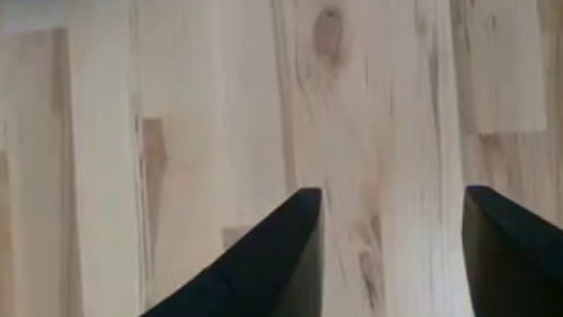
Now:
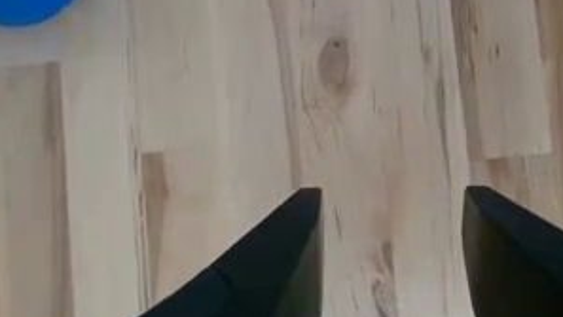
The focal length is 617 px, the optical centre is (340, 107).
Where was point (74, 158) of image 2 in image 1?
[80, 122]
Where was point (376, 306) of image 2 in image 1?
[363, 276]
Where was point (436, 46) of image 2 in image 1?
[432, 18]
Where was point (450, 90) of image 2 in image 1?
[444, 63]
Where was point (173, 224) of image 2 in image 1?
[171, 189]
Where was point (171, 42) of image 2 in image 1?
[171, 11]
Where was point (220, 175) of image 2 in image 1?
[216, 142]
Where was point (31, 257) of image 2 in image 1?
[41, 214]
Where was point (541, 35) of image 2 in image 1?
[541, 7]
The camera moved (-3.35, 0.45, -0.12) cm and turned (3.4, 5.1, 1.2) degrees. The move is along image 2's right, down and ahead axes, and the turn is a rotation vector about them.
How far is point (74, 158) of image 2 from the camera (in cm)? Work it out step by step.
In image 1: (80, 122)
Lens distortion: small
Corrected for the turn = (80, 122) rotated by (-3.4, -5.1, -1.2) degrees = (12, 167)
Parallax in x = 12 − 74 = -62 px
Pixels from centre = 12 − 340 = -328 px
Depth = (focal length × move right − pixels from centre × move ahead) ÷ parallax = (617 × (-3.35) − (-328) × (-0.12)) ÷ (-62) = (-2066.95 − 39.36) ÷ (-62) = -2106.31 ÷ (-62) = 34.0 cm
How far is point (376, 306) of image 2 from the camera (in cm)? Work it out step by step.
In image 1: (363, 276)
Lens distortion: small
Corrected for the turn = (363, 276) rotated by (-3.4, -5.1, -1.2) degrees = (312, 316)
Parallax in x = 312 − 376 = -64 px
Pixels from centre = 312 − 340 = -28 px
Depth = (focal length × move right − pixels from centre × move ahead) ÷ parallax = (617 × (-3.35) − (-28) × (-0.12)) ÷ (-64) = (-2066.95 − 3.36) ÷ (-64) = -2070.31 ÷ (-64) = 32.3 cm
